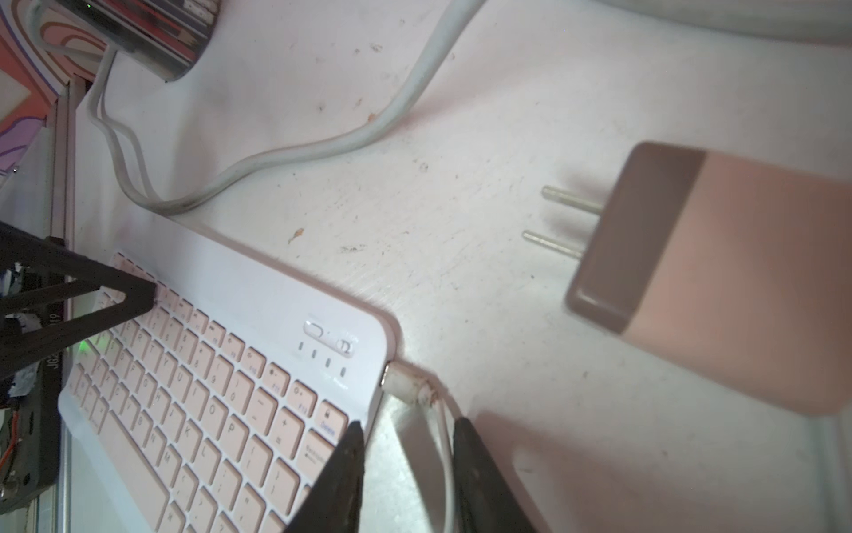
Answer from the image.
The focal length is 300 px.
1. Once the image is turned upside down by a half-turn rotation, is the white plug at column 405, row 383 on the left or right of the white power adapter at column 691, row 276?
right
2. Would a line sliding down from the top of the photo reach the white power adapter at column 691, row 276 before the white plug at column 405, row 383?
yes
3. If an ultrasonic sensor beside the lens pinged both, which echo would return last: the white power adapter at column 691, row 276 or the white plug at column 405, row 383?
the white plug
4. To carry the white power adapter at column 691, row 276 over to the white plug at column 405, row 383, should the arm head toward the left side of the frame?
yes
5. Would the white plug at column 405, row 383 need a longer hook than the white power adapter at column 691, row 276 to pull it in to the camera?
yes
